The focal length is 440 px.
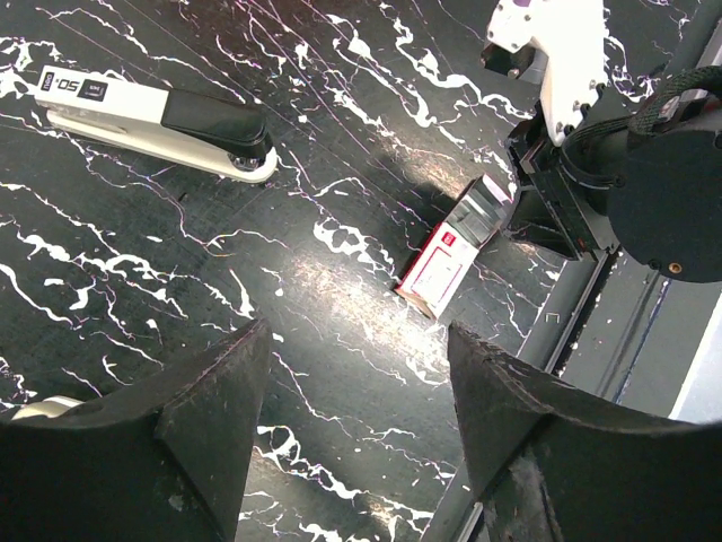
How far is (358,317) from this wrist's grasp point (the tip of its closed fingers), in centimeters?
19.3

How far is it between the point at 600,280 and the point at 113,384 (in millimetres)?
408

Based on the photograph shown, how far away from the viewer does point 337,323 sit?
1.108 feet

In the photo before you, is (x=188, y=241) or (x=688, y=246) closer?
(x=688, y=246)

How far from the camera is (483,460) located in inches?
4.28

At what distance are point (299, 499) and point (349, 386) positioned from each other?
0.088 meters

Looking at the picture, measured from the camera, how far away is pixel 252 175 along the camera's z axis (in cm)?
32.3

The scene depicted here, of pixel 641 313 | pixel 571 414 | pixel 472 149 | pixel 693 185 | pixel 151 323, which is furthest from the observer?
pixel 641 313

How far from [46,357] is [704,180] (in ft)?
1.193

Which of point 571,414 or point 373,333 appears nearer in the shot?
point 571,414

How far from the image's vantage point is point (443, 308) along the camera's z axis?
36.1 cm

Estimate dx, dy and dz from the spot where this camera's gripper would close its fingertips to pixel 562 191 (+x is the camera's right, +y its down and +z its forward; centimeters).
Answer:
(11.7, -6.7, 10.2)

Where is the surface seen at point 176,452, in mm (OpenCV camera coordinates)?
(-32, 31, 76)

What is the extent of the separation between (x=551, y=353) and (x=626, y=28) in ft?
1.092

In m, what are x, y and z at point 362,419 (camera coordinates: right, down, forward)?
(0.000, 0.110, 0.336)

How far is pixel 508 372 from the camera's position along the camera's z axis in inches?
3.89

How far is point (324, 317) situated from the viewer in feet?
1.100

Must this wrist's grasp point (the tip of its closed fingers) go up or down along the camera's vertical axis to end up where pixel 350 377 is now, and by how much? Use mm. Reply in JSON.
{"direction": "down", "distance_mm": 59}

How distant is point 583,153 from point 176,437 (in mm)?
250

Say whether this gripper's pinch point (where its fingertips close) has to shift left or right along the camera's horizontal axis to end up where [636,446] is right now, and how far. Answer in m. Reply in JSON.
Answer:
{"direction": "right", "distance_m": 0.033}

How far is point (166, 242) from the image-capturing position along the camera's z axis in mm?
312

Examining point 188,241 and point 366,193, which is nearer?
point 188,241

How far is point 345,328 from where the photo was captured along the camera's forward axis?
339 mm

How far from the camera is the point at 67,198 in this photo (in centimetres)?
29.8

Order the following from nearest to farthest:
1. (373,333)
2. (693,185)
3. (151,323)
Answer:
(693,185)
(151,323)
(373,333)

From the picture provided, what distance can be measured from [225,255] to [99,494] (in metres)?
0.275

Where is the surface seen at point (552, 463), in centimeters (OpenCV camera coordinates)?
(3.0, 3.0, 7.0)
